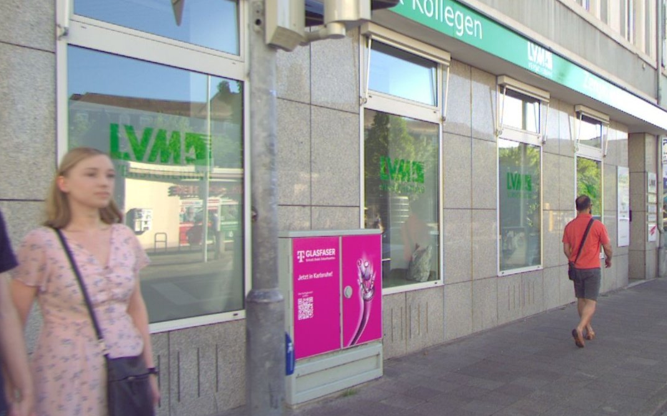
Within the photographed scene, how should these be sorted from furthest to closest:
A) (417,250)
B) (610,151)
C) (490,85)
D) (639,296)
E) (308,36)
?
1. (610,151)
2. (639,296)
3. (490,85)
4. (417,250)
5. (308,36)

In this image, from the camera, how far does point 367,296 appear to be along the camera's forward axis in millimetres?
5491

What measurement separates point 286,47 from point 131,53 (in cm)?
208

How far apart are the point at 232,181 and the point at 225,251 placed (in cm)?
56

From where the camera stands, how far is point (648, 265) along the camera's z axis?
1325 cm

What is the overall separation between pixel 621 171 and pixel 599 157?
834 millimetres

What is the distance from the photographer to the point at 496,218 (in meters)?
7.96

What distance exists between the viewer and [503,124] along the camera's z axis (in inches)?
318

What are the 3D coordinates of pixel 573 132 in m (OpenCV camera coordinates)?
(4.00, -1.20, 9.95)

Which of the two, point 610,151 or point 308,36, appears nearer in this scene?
point 308,36

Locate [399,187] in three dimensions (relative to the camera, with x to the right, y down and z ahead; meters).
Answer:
(0.80, -0.24, 7.37)

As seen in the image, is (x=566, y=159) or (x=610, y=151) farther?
(x=610, y=151)

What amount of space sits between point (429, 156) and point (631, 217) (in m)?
7.03

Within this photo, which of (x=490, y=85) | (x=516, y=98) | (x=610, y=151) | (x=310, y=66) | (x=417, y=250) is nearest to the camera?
(x=310, y=66)

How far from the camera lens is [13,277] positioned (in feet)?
6.82

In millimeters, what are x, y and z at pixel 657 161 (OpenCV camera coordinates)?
(7590, -1054, 13796)

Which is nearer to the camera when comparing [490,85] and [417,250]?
[417,250]

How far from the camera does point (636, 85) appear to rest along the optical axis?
12501 mm

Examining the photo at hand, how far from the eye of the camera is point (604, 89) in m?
9.85

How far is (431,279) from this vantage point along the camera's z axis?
6858 mm

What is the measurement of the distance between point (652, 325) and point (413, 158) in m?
3.86

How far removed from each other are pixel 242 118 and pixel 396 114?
2731 millimetres

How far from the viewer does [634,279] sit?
12389mm
